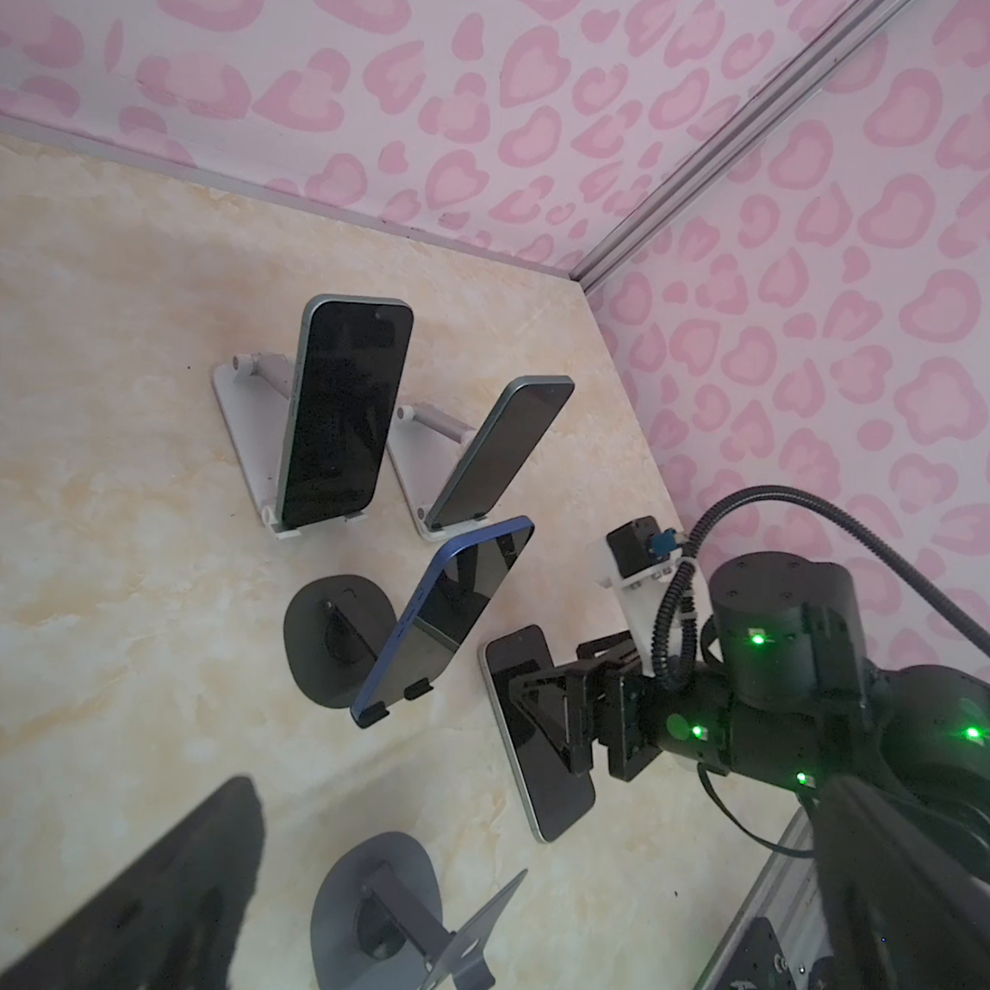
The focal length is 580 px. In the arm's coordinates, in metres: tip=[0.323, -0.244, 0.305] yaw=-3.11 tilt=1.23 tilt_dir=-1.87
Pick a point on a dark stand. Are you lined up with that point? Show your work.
Dark stand: at (314, 634)
Going straight down, the gripper lands at: (118, 884)
Gap right in the image ~ 0.062 m
Gap up in the image ~ 0.131 m
Image right, in the arm's axes = (cos(yaw), sin(yaw)) = (cos(-3.11), sin(-3.11)) = (-1.000, -0.032)
Image up, in the arm's axes = (-sin(yaw), cos(yaw)) = (0.032, -1.000)
Move = gap right * image right + gap up * image up = 0.062 * (-1.000, -0.032) + 0.131 * (0.032, -1.000) = (-0.058, -0.133) m
Target = tip + move = (0.323, -0.244) + (-0.058, -0.133) = (0.265, -0.377) m
Distance to move = sqrt((-0.058)**2 + (-0.133)**2) = 0.145 m
Lined up (within 0.02 m)? 0.145 >= 0.02, so no
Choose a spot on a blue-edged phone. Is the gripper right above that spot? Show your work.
Blue-edged phone: at (447, 617)
Going straight down, the gripper lands at: (118, 884)
Gap right in the image ~ 0.095 m
Gap up in the image ~ 0.117 m
Image right, in the arm's axes = (cos(yaw), sin(yaw)) = (cos(-3.11), sin(-3.11)) = (-1.000, -0.032)
Image up, in the arm's axes = (-sin(yaw), cos(yaw)) = (0.032, -1.000)
Move = gap right * image right + gap up * image up = 0.095 * (-1.000, -0.032) + 0.117 * (0.032, -1.000) = (-0.091, -0.120) m
Target = tip + move = (0.323, -0.244) + (-0.091, -0.120) = (0.232, -0.364) m
Distance to move = sqrt((-0.091)**2 + (-0.120)**2) = 0.151 m
Lined up (within 0.02 m)? 0.151 >= 0.02, so no
